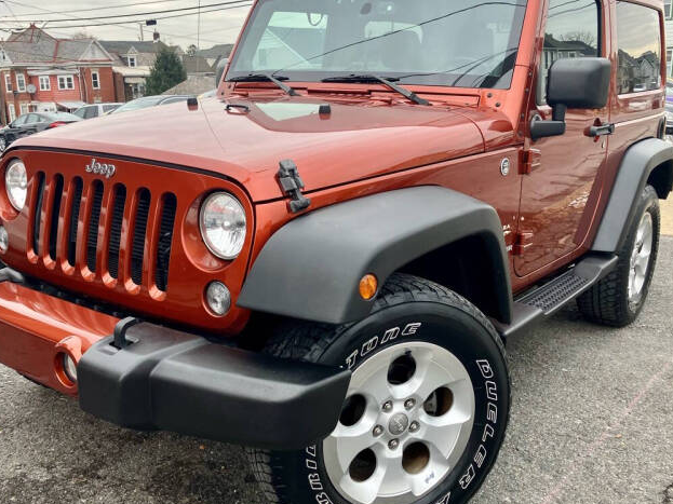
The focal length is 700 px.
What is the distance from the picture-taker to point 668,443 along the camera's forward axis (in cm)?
294

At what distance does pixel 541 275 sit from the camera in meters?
3.31

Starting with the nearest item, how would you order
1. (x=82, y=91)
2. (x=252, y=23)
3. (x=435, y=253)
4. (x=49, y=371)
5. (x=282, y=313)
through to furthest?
(x=282, y=313)
(x=49, y=371)
(x=435, y=253)
(x=252, y=23)
(x=82, y=91)

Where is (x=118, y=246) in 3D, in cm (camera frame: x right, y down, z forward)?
(-69, -2, 218)

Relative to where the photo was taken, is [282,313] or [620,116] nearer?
[282,313]

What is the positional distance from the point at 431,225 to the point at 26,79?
225ft

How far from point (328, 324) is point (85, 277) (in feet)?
2.92

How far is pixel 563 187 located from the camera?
10.7 ft

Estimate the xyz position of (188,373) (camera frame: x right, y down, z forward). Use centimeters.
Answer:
(-38, 31, 178)

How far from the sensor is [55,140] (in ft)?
7.98

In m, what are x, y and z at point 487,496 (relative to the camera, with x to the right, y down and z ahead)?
(0.55, 0.89, 2.53)

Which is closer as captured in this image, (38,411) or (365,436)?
(365,436)

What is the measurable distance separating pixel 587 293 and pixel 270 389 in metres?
2.83

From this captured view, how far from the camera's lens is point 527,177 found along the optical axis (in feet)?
9.62

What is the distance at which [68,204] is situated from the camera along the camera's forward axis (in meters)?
2.30

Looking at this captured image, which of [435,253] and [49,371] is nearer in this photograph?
[49,371]

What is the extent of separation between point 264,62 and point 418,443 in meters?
2.10

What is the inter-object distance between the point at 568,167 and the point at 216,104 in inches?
64.6

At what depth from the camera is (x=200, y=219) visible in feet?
6.54

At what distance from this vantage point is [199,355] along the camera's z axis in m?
1.84

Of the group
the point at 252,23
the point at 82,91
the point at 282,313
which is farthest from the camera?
the point at 82,91

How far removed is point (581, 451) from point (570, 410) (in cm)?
39

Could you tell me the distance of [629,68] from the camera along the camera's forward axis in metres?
4.00
